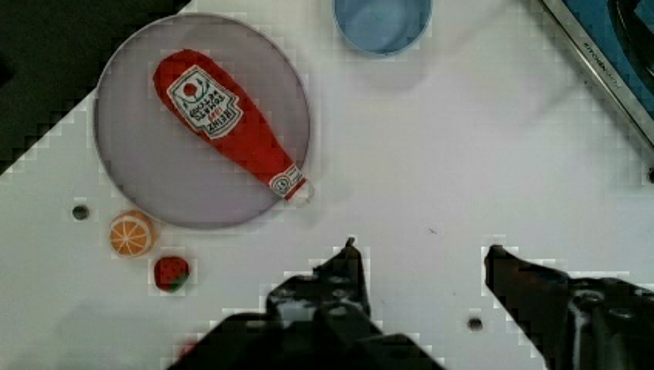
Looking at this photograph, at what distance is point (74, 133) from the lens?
22.22 inches

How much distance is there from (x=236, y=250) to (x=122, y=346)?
174 mm

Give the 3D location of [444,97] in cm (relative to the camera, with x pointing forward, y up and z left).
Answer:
(56.6, 9.8, -13.0)

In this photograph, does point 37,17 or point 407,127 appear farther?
point 37,17

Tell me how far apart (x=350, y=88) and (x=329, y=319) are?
483 millimetres

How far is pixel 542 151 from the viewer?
0.565 meters

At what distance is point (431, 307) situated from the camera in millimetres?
559

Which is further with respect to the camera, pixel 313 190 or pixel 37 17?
pixel 37 17

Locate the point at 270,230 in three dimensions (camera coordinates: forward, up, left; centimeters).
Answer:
(56.5, -6.0, 7.7)

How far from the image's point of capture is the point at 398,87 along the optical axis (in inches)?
22.25

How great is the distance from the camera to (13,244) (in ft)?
1.842

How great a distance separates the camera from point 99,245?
1.849 ft

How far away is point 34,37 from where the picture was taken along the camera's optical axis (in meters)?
1.082

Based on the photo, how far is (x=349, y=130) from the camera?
56.5cm

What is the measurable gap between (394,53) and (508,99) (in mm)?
146

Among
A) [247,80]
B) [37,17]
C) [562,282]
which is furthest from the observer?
[37,17]

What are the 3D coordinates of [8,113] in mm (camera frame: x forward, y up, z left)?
(1087, 154, 750)

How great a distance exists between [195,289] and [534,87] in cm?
46.9

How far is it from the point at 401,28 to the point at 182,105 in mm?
263

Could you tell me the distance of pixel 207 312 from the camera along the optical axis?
22.26 inches

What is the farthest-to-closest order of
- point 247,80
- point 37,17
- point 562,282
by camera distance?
point 37,17 > point 247,80 > point 562,282

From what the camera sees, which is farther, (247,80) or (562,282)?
(247,80)

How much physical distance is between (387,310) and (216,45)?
365 millimetres
